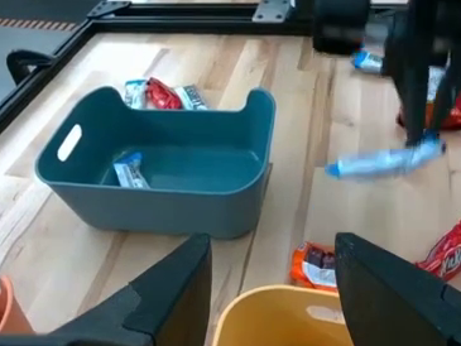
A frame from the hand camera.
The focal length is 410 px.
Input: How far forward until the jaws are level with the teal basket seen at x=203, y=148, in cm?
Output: around 34.0 cm
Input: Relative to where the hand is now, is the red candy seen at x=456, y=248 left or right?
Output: right
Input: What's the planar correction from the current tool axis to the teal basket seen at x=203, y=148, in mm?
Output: 48 mm left, 68 mm down
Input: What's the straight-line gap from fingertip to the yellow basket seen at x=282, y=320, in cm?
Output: around 17.2 cm
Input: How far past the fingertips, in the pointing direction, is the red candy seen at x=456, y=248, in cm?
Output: around 18.7 cm
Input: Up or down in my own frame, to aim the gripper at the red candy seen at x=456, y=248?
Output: down
